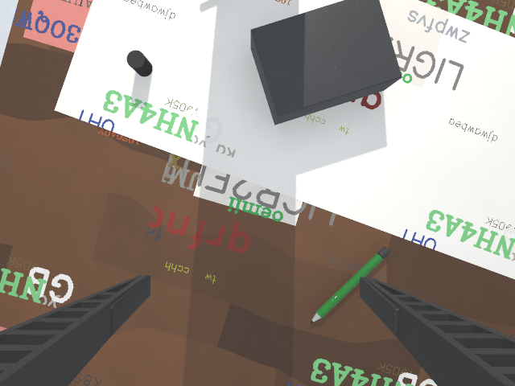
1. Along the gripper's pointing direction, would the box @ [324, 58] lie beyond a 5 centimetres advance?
Yes.
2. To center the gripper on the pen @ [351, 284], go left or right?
Right.
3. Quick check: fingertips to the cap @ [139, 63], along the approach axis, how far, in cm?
11.5 centimetres.
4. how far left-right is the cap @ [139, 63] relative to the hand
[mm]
Left: 101 millimetres.
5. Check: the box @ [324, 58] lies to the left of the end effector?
No.
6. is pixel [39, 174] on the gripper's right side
No.
